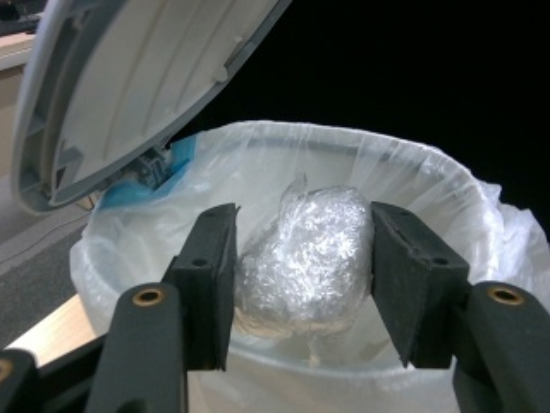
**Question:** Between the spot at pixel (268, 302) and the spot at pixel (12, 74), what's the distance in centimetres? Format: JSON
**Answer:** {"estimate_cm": 157.2}

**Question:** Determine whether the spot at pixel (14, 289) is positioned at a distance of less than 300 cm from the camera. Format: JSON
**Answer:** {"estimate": true}

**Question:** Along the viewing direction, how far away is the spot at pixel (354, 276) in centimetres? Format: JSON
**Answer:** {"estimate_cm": 9.4}

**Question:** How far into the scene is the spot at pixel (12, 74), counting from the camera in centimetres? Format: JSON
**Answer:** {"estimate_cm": 128.2}

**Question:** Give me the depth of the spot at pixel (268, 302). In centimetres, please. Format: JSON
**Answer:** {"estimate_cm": 9.2}

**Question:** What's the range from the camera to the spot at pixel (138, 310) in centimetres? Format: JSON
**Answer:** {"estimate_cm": 6.5}

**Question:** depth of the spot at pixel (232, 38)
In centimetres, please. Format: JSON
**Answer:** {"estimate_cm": 24.7}

